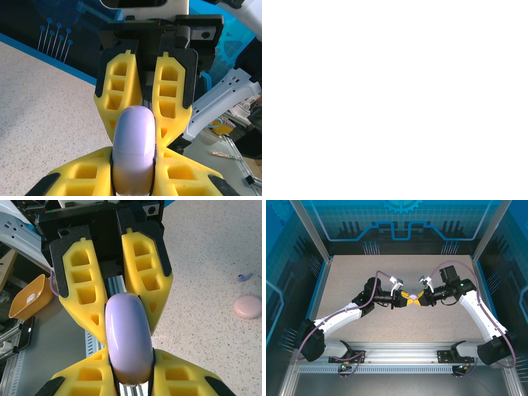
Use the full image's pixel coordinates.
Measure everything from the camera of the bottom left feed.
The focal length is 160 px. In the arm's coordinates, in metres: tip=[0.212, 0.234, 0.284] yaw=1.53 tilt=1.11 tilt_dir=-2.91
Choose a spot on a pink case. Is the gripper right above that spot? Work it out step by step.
Pink case: at (247, 307)
Going straight down, the gripper lands at: (133, 359)
Error right in the image ~ 0.111 m
Error up in the image ~ 0.131 m
Image right, in the arm's axes = (cos(yaw), sin(yaw)) = (cos(1.53), sin(1.53)) = (0.041, 0.999)
Image up, in the arm's axes = (-sin(yaw), cos(yaw)) = (-0.999, 0.041)
Move = error right * image right + error up * image up = 0.111 * (0.041, 0.999) + 0.131 * (-0.999, 0.041) = (-0.126, 0.116) m
Goal = tip + move = (0.212, 0.234) + (-0.126, 0.116) = (0.086, 0.350) m
Distance to move = sqrt((-0.126)**2 + 0.116**2) = 0.171 m
Lined up (within 0.02 m)? 0.171 >= 0.02, so no
